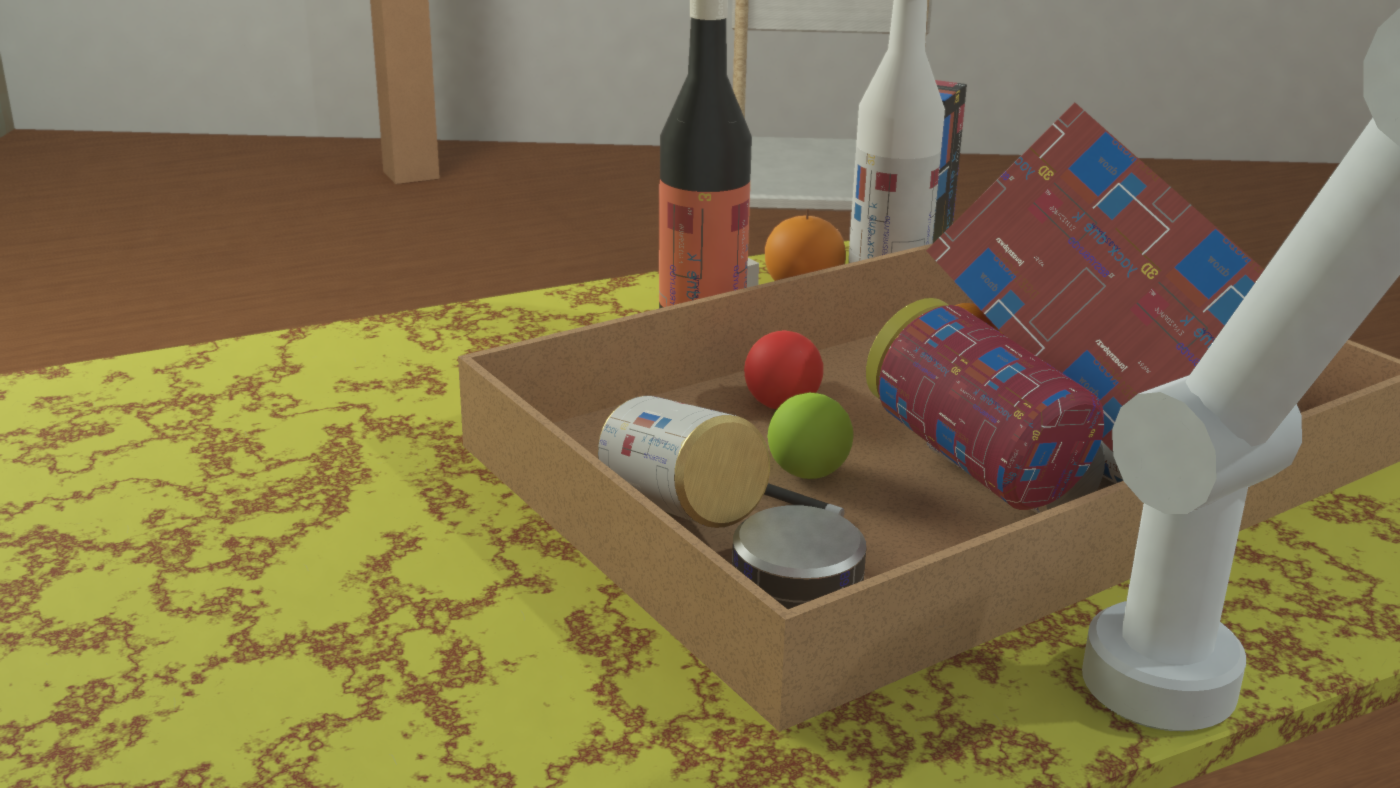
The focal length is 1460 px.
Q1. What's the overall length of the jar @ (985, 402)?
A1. 16.4 cm

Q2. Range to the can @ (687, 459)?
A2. 92.3 cm

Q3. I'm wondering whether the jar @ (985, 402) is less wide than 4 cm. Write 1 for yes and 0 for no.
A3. 0

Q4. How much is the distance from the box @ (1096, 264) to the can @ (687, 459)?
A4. 31.7 cm

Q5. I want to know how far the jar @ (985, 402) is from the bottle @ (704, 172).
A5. 36.1 cm

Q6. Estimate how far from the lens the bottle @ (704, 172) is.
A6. 118.0 cm

